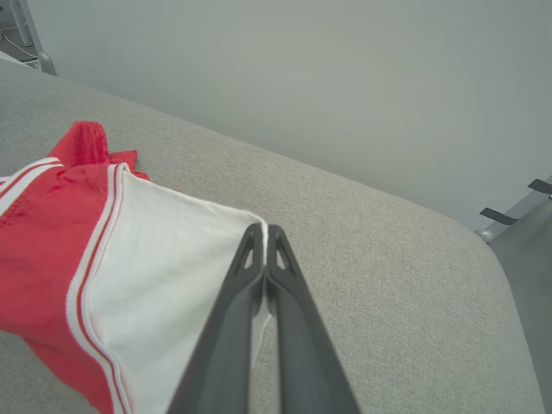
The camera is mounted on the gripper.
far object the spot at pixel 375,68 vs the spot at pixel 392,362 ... The spot at pixel 375,68
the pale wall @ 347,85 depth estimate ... 513 millimetres
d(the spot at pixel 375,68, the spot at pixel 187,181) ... 367 millimetres
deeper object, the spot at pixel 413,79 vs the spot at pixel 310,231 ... The spot at pixel 413,79
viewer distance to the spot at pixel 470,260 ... 390 millimetres
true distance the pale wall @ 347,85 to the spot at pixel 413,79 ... 105 millimetres
